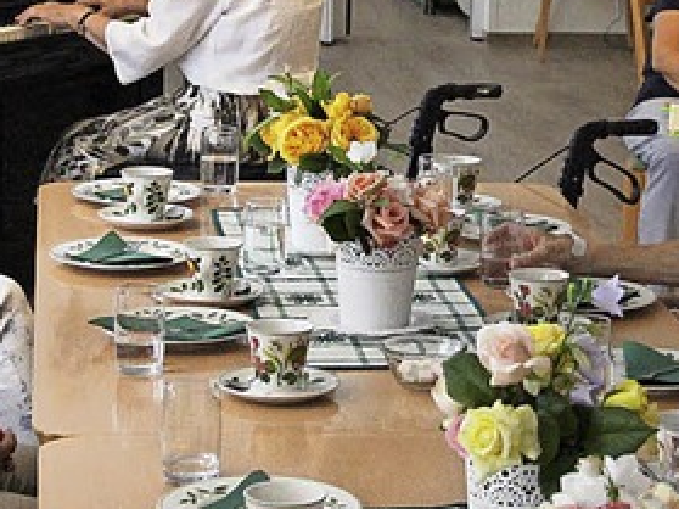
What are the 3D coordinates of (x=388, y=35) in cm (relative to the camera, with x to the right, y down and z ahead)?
(24, -109, 1159)

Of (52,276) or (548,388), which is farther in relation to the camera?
(52,276)

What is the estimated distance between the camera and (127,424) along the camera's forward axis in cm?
274

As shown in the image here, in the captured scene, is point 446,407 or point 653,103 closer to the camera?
point 446,407

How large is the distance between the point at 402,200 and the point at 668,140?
270 cm

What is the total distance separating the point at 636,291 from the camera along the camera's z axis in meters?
3.42

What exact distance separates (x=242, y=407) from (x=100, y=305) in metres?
0.60

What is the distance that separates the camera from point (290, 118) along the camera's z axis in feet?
11.3

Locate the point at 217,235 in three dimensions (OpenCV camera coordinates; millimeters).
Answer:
(-200, -32, 3825)

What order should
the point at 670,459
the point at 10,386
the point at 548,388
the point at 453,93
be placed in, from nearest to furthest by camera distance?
the point at 548,388 < the point at 670,459 < the point at 10,386 < the point at 453,93

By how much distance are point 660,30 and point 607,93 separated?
397 cm

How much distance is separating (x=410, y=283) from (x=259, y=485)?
944 millimetres

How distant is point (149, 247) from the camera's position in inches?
145

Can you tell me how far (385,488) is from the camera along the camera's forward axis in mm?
2506

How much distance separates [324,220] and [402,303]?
0.17 meters

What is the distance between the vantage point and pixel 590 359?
2208 mm

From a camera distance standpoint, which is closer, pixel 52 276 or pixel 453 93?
pixel 52 276

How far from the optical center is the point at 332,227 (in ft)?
10.2

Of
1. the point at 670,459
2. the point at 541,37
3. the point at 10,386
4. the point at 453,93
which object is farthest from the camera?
the point at 541,37

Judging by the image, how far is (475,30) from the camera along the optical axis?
1158cm

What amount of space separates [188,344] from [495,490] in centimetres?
104

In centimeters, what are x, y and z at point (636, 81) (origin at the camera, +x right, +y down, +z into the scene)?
(130, -76, 1030)

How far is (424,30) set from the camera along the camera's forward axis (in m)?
11.8
